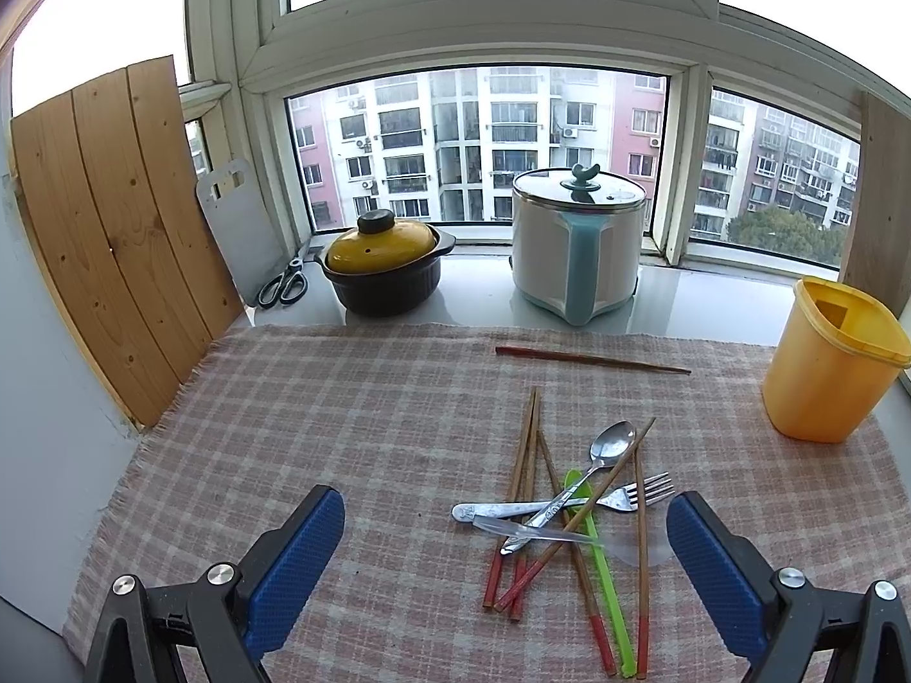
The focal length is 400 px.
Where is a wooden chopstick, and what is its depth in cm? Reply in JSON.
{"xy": [501, 349], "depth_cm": 43.8}
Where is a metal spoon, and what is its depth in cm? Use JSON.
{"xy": [612, 442], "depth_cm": 33.9}
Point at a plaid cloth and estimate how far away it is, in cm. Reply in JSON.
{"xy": [394, 663], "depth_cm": 21.5}
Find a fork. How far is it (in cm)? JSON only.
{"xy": [622, 500], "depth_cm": 30.4}
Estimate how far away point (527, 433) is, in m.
0.358
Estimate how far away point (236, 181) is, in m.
0.474
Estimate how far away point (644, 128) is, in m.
0.502
